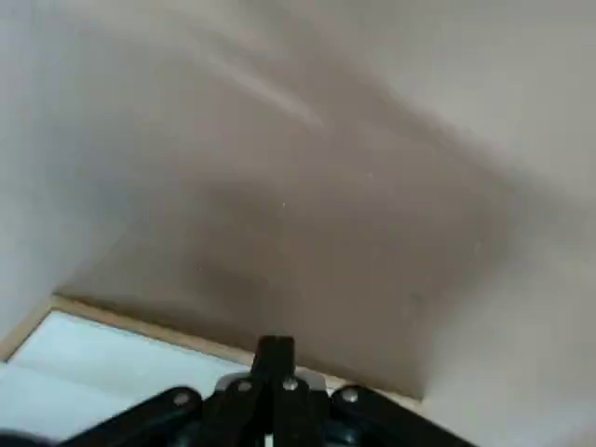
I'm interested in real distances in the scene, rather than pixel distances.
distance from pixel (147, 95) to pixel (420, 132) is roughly 4.9 inches
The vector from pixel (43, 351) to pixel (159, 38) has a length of 8.8 inches.
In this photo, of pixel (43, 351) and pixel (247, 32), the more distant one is pixel (43, 351).
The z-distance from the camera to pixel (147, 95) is 6.2 inches.
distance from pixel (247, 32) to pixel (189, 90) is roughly 1.4 inches
